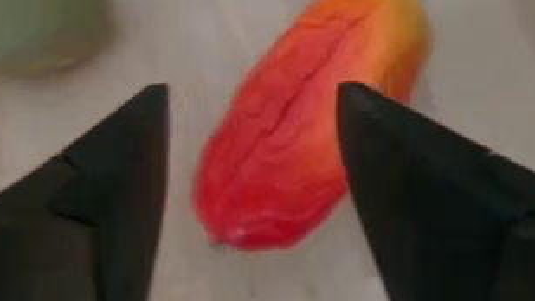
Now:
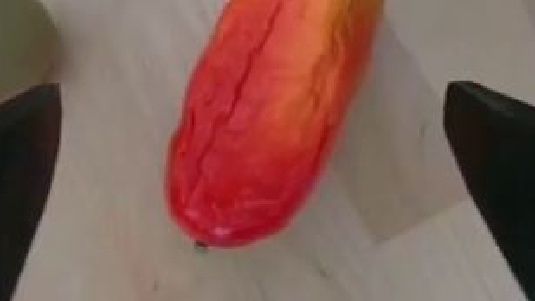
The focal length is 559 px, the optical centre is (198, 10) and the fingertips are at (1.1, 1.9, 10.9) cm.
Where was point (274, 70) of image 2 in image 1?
[322, 98]
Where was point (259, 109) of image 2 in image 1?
[301, 131]
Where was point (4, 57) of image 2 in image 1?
[63, 27]
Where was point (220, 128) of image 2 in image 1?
[262, 140]
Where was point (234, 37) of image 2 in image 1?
[290, 60]
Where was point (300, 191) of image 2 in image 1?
[319, 214]
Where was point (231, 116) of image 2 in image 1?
[274, 131]
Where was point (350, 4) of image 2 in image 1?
[403, 52]
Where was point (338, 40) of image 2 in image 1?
[387, 83]
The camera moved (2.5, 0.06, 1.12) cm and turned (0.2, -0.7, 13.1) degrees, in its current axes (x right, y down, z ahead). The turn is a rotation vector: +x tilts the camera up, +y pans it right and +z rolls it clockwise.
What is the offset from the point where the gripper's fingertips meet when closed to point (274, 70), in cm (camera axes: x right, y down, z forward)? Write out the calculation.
Same point in image 1: (322, 98)
Lens distortion: small
Corrected for the turn = (322, 98) rotated by (-0.2, 0.7, -13.1) degrees = (346, 69)
Shift in x = 346 - 274 = 72 px
Pixels from centre = 346 - 198 = 148 px
Depth = (focal length · move right - pixels from centre · move ahead) / shift = (559 · 2.5 - 148 · 1.12) / 72 = (1397.5 - 165.76) / 72 = 1231.74 / 72 = 17.1 cm
Right of the camera = (x - centre x) · depth / focal length = (274 - 198) · 17.1 / 559 = 2.3 cm
Down from the camera = (y - centre y) · depth / focal length = (70 - 10) · 17.1 / 559 = 1.8 cm
Offset = (right, down, depth) - fingertips = (2.3, 1.8, 17.1) - (1.1, 1.9, 10.9) = (1.2, -0.1, 6.2) cm
If I closed now, would that point be between the fingertips? no
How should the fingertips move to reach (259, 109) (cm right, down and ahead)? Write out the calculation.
Same point in image 1: (301, 131)
Lens distortion: small
Corrected for the turn = (301, 131) rotated by (-0.2, 0.7, -13.1) degrees = (333, 106)
Shift in x = 333 - 259 = 74 px
Pixels from centre = 333 - 198 = 135 px
Depth = (focal length · move right - pixels from centre · move ahead) / shift = (559 · 2.5 - 135 · 1.12) / 74 = (1397.5 - 151.2) / 74 = 1246.3 / 74 = 16.8 cm
Right of the camera = (x - centre x) · depth / focal length = (259 - 198) · 16.8 / 559 = 1.8 cm
Down from the camera = (y - centre y) · depth / focal length = (109 - 10) · 16.8 / 559 = 3.0 cm
Offset = (right, down, depth) - fingertips = (1.8, 3.0, 16.8) - (1.1, 1.9, 10.9) = (0.7, 1.1, 5.9) cm
If I closed now, would that point be between the fingertips? no
